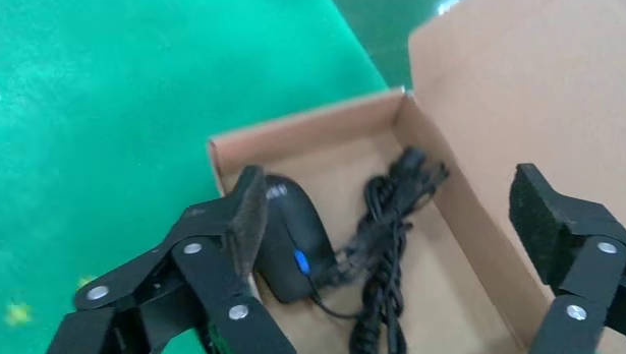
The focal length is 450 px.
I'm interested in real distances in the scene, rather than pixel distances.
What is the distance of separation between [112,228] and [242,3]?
0.30 meters

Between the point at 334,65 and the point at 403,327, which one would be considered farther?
the point at 334,65

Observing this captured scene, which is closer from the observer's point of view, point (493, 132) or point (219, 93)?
point (493, 132)

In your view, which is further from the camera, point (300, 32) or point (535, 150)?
point (300, 32)

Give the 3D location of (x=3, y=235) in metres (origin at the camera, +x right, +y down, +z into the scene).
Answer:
(-0.220, 0.042, 0.344)

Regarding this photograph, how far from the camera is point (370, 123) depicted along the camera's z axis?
40.0cm

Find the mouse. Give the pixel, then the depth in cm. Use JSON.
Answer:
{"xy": [289, 238], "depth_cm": 32.9}

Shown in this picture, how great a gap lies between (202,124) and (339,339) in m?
0.23

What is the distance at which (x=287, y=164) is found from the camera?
0.40 m

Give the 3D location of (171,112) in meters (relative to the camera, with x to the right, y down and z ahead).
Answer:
(-0.128, -0.060, 0.423)

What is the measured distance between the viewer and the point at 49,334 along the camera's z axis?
31.3 cm

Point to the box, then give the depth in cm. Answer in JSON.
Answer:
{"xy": [498, 260], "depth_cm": 33.7}

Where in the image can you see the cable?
(388, 240)

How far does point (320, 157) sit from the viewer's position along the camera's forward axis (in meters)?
0.40

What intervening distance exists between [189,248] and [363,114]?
294mm

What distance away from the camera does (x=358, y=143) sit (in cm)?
41.2

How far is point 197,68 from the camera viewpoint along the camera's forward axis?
457mm

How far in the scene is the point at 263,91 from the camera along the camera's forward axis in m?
0.45

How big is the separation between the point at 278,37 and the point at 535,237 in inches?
16.57

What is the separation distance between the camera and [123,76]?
1.437ft
